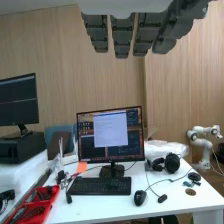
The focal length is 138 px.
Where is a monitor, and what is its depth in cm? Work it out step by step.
Position in the image: (110, 135)
Opposite edges: (78, 143), (143, 139)
Size in pixels = sqrt((143 - 78)^2 + (143 - 139)^2) = 65 px
Actual size: about 53.4 cm
Distance = focal length * actual size / size in pixels = 138 * 53.4 / 65 = 113.4 cm
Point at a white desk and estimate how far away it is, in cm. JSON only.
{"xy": [156, 207], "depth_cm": 76.3}
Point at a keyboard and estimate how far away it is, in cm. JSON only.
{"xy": [100, 186], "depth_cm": 96.4}
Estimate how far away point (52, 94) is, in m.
2.79
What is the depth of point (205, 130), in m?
2.50
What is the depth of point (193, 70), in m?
2.63
